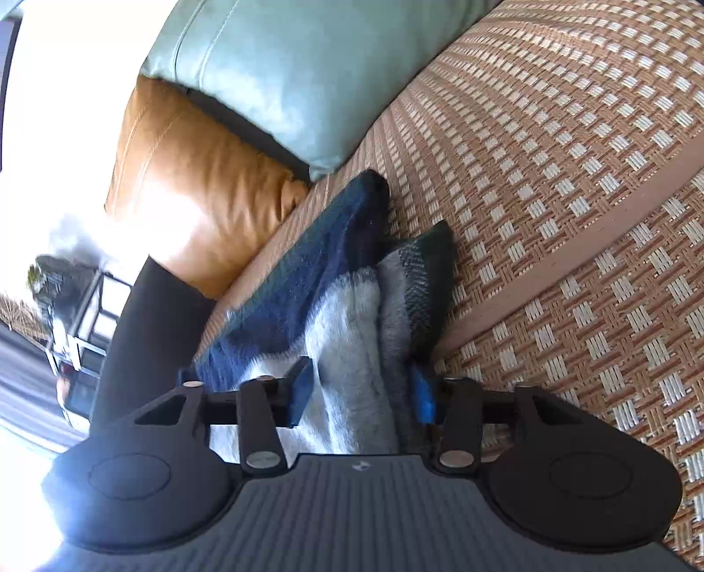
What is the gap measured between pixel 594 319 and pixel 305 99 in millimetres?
398

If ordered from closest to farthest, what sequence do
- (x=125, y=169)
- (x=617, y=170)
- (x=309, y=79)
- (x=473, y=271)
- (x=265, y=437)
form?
(x=265, y=437) → (x=617, y=170) → (x=473, y=271) → (x=309, y=79) → (x=125, y=169)

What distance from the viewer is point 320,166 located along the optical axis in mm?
441

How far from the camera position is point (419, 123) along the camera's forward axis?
0.249m

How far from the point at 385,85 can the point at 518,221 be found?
0.297m

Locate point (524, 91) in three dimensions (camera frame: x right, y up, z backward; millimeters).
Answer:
(105, 129, -158)

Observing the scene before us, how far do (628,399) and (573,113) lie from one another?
0.139 m

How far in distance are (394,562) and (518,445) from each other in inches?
1.45

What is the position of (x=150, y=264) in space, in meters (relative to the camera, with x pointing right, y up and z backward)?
(-0.592, 0.086, -0.786)

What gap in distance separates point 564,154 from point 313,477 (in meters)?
0.163

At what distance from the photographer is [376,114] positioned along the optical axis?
0.367 m

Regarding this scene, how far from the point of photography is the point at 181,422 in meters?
0.066

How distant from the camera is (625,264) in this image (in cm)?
8.9

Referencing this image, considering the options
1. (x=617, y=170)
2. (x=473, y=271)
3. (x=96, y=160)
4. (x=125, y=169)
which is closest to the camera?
(x=617, y=170)

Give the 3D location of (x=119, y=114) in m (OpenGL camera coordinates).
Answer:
(-0.566, 0.424, -0.522)

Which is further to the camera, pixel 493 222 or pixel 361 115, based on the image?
pixel 361 115

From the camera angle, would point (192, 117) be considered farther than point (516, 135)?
Yes

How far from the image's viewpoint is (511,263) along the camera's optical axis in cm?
13.2

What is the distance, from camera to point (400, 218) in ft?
0.703

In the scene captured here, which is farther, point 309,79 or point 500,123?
point 309,79

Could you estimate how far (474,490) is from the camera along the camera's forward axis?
0.048m

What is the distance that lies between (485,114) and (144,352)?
0.816 metres

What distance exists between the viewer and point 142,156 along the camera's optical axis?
42.6 cm
